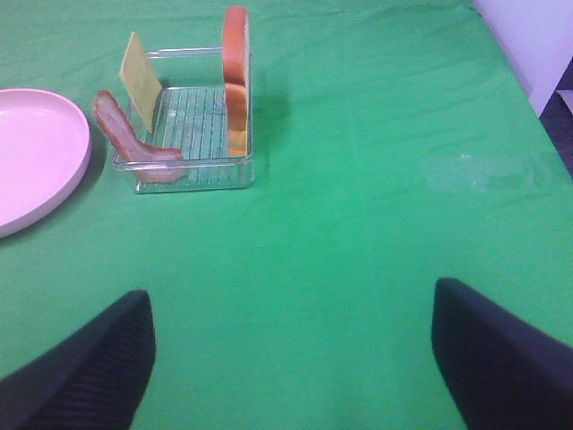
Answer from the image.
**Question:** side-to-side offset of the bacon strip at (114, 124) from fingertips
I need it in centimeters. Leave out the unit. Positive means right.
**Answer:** -16

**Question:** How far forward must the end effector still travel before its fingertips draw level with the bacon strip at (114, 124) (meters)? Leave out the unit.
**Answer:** 0.33

